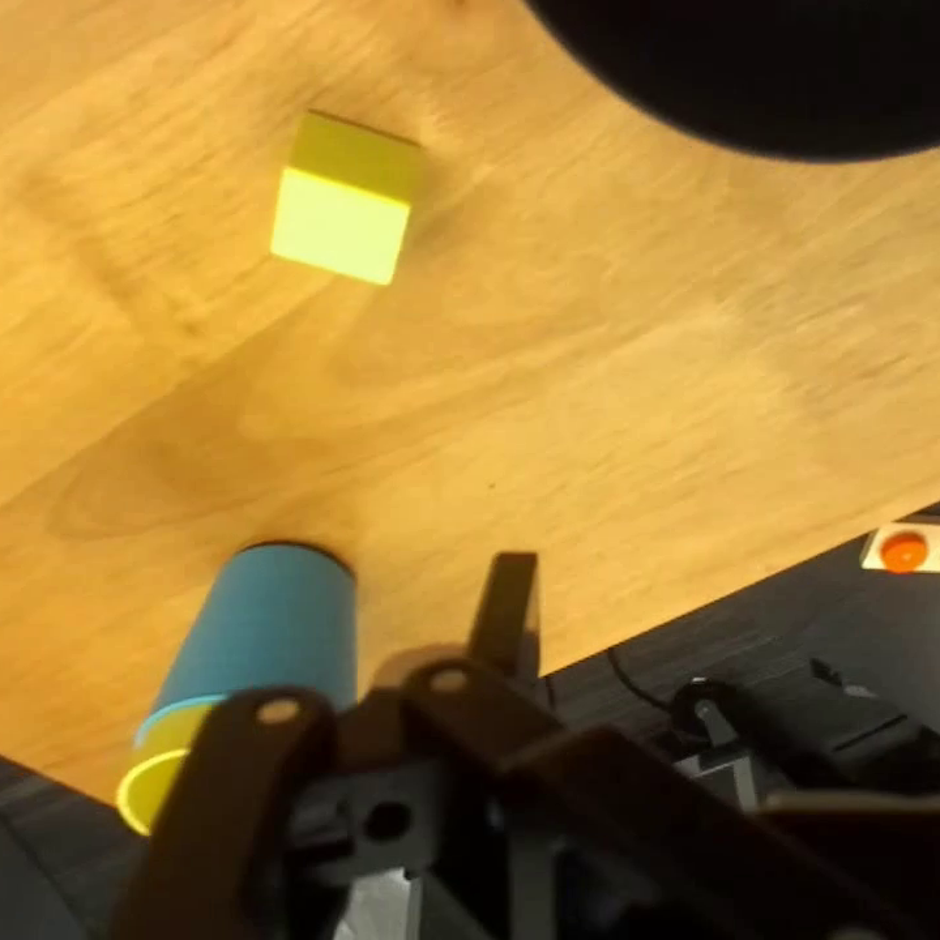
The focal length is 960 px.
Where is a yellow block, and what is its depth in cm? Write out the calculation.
Pixel: (350, 174)
Edges: (325, 267), (364, 128)
Span in the image = √((364 - 325)² + (267 - 128)²) = 144 px
Physical span ≈ 4.3 cm
Depth = focal length · physical span / span in the image = 960 · 4.3 / 144 = 28.7 cm
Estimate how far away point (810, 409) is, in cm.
37.2
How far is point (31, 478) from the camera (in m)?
0.367
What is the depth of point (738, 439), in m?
0.380
